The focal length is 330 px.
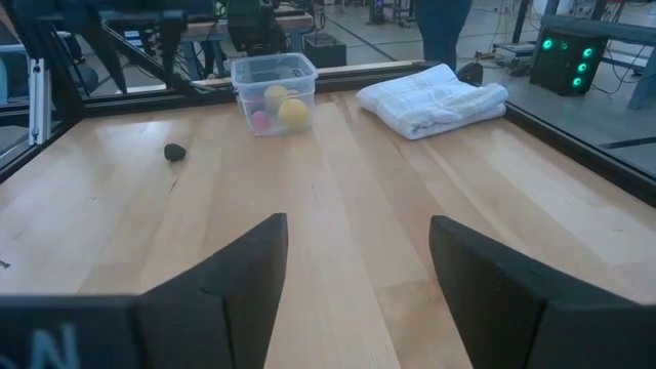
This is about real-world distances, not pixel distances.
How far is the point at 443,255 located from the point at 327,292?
176 millimetres

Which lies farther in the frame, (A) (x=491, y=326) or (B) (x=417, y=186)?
(B) (x=417, y=186)

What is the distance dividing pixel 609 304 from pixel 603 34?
11.401ft

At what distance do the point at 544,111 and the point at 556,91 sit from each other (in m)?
0.49

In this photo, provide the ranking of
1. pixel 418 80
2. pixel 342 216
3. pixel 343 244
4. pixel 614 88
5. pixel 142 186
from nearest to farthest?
1. pixel 343 244
2. pixel 342 216
3. pixel 142 186
4. pixel 418 80
5. pixel 614 88

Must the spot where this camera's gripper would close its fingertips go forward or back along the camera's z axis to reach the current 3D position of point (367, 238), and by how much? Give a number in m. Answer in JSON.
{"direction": "forward", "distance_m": 0.194}

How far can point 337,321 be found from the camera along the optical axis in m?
0.23

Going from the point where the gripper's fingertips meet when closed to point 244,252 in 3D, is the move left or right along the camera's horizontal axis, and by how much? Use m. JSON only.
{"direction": "left", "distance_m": 0.031}

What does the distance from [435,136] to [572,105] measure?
9.485ft

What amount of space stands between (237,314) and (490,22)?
16.366 ft

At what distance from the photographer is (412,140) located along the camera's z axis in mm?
463

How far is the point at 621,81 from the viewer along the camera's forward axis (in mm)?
2827

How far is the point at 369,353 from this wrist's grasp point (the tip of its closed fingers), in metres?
0.14

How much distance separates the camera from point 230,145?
19.27 inches

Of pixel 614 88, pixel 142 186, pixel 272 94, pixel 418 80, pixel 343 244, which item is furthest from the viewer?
pixel 614 88

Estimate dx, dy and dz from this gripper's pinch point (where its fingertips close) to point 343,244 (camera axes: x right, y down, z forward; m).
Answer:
(0.003, 0.035, 0.189)

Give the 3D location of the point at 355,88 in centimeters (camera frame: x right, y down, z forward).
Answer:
(5.2, -19.1, 66.8)

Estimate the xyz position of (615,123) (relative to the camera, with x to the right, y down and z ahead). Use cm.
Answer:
(201.5, -42.8, 232.9)

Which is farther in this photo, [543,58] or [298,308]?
[543,58]

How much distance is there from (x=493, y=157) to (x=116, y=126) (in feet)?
1.97

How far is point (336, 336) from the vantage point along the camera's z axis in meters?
0.22

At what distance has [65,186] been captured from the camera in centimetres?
41.6

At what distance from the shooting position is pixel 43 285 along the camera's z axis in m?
0.28

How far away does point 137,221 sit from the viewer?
13.57 inches

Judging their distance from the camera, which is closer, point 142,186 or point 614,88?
point 142,186

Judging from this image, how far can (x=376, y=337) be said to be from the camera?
22.1 cm

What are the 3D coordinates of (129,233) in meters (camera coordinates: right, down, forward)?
(-0.198, 0.048, 0.329)
